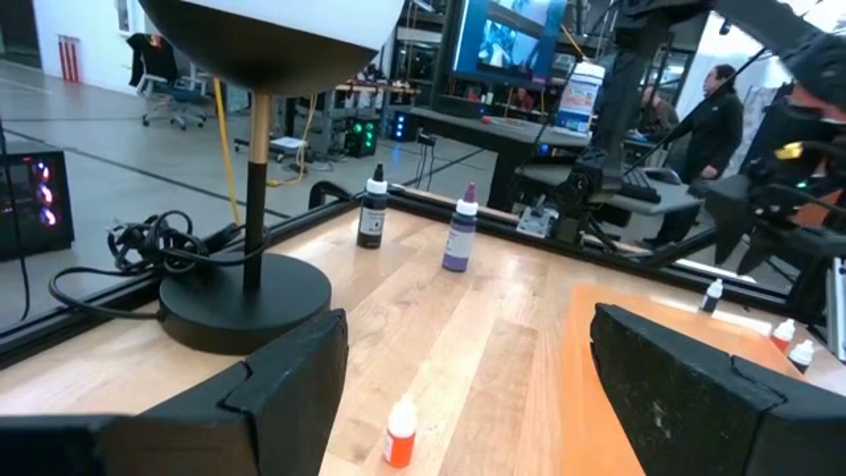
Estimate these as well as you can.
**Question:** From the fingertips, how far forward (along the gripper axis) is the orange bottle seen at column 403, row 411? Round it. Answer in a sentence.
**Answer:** The along-axis distance from the fingertips to the orange bottle seen at column 403, row 411 works out to 13 cm.

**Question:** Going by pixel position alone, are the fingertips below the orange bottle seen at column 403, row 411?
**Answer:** No.

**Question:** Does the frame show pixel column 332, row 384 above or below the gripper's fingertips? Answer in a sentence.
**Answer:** In the frame, pixel column 332, row 384 is below the gripper's fingertips.

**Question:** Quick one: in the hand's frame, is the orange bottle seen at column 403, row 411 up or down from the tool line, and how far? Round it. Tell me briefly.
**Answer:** Go 15 cm down.

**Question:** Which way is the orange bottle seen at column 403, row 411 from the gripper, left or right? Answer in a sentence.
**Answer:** Aligning the TCP with the orange bottle seen at column 403, row 411 requires a shift to the left.

